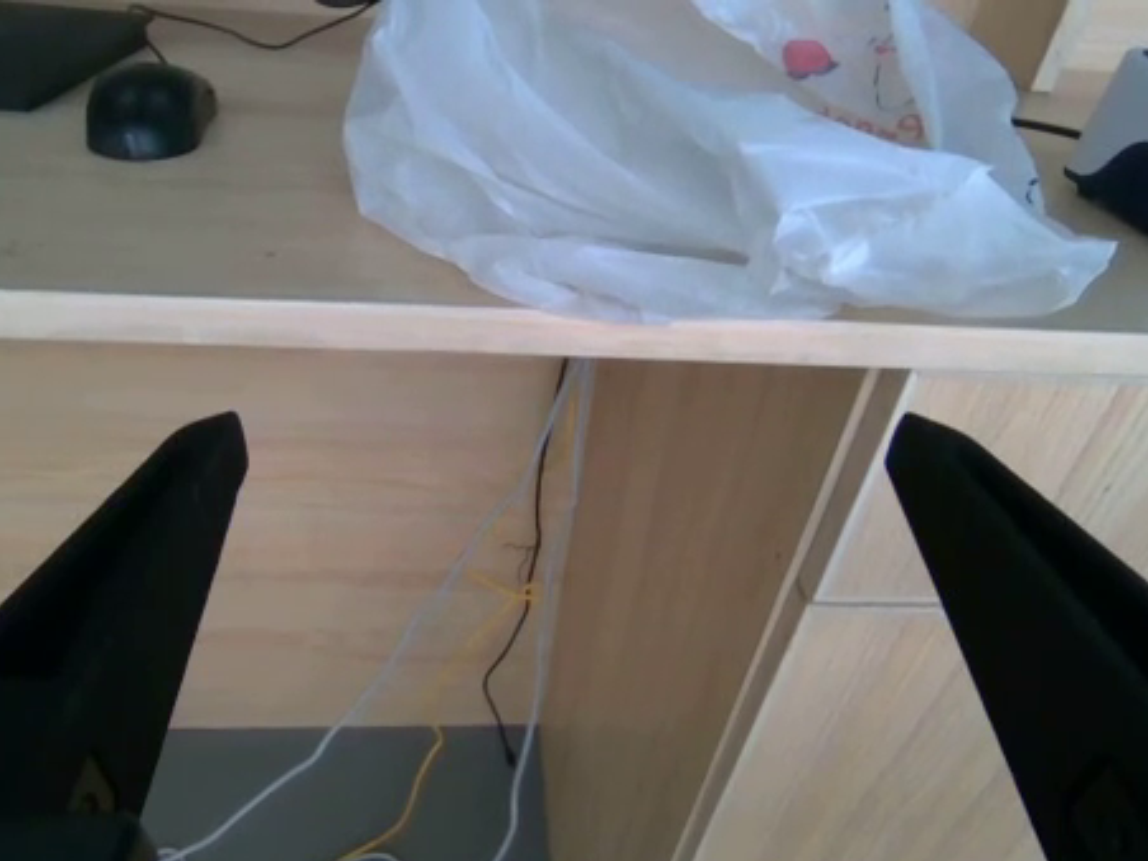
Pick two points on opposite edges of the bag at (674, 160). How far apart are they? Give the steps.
Physical span: about 28.3 cm
Opposite edges: (349, 160), (1029, 160)
Span in pixels = 1029 - 349 = 680 px
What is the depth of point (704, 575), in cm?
54.6
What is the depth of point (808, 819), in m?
0.54
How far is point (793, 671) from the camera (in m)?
0.44
